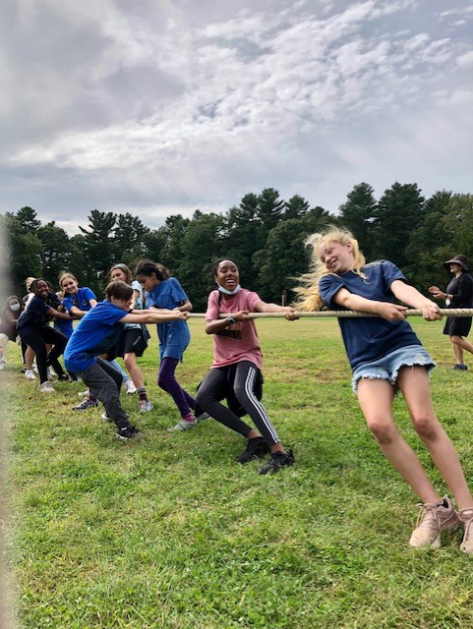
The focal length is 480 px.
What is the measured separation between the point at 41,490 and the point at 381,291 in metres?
3.07

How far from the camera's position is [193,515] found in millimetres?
3314

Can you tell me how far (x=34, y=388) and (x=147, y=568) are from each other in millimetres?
6185

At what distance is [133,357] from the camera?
6.71 m

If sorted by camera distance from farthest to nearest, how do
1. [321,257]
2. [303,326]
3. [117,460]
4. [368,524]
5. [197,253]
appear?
[197,253]
[303,326]
[117,460]
[321,257]
[368,524]

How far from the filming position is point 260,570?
2678 millimetres

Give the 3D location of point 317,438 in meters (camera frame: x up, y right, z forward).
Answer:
(-1.31, 0.85, 5.01)

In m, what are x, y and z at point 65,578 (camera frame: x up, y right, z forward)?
(-1.47, -0.95, 2.65)

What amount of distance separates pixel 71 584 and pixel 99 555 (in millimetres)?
283

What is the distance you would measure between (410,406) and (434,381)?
515 cm

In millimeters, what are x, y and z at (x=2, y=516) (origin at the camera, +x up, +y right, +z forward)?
(-271, -313, 638)

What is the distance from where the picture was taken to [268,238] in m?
73.6

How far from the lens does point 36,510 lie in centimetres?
347

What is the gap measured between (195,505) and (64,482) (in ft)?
4.12

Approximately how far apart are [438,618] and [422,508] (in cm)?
83

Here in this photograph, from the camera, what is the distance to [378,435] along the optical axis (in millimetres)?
3078

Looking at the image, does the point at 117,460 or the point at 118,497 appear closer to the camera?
the point at 118,497

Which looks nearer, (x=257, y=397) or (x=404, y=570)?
(x=404, y=570)

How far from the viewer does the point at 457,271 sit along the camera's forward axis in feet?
28.3

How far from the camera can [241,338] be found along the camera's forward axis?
4836 mm

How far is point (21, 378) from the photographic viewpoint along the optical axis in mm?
9250

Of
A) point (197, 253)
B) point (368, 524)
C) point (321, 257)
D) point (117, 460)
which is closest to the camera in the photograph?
point (368, 524)

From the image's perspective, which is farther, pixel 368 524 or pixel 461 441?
pixel 461 441
